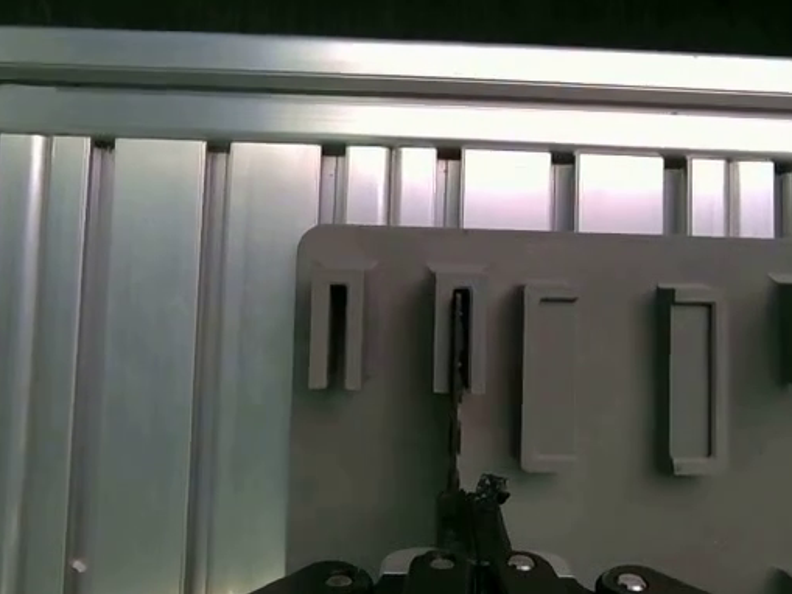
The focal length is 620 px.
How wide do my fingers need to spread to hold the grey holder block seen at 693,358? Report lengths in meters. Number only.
0.020

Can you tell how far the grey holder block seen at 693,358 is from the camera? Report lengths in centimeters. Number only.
19.5

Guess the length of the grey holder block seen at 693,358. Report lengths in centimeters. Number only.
5.9

